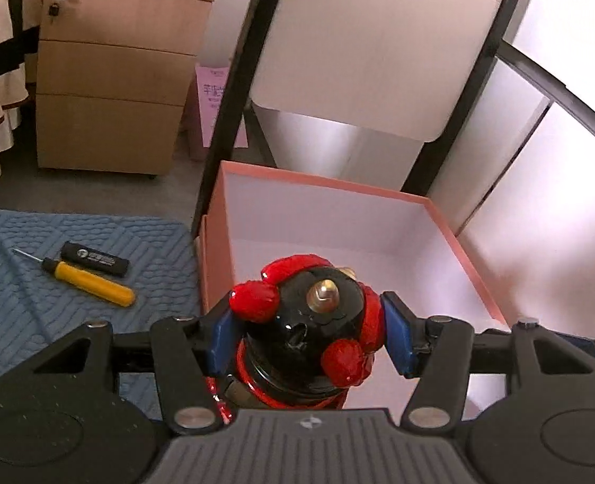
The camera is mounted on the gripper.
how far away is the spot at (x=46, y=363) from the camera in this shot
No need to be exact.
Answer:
7 cm
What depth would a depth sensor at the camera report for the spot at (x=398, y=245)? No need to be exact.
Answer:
63 cm
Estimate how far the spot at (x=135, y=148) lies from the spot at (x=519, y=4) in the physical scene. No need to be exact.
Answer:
103 cm
